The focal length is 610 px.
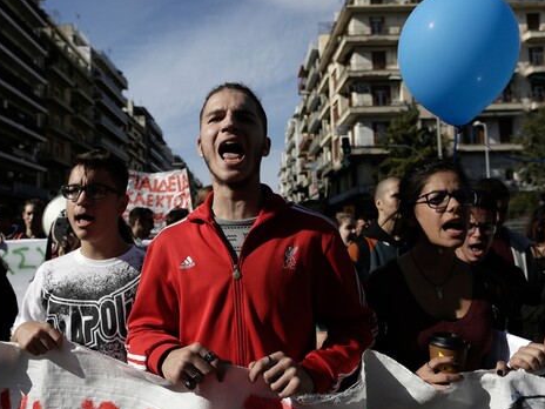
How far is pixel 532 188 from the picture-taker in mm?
38922

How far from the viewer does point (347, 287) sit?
2.05 metres

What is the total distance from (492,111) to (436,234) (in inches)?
1729

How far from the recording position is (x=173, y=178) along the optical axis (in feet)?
33.4

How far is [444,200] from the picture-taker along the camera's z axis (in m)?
2.52

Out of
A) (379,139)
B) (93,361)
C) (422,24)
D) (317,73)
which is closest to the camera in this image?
(93,361)

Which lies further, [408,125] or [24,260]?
[408,125]

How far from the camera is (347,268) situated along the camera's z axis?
2072mm

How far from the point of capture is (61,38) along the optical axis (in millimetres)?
56677

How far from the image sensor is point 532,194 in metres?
36.1

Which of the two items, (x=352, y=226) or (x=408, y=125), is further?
(x=408, y=125)

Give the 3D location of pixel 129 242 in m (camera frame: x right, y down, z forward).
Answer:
(-0.76, 0.20, 3.24)

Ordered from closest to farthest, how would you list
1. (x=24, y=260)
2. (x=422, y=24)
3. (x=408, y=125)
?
(x=422, y=24), (x=24, y=260), (x=408, y=125)

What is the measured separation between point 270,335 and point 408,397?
461 millimetres

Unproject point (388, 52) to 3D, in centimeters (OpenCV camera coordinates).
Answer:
(820, -1081, 4424)

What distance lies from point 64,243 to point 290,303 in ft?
8.76

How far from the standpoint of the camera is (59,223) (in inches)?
186

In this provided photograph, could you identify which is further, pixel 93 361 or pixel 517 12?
pixel 517 12

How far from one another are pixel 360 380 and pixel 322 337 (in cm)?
262

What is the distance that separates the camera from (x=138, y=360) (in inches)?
78.3

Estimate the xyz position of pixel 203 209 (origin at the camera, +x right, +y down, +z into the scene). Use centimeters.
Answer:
(-24, 2, 217)

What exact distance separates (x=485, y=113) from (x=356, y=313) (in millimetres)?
44491

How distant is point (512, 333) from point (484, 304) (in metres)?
0.35
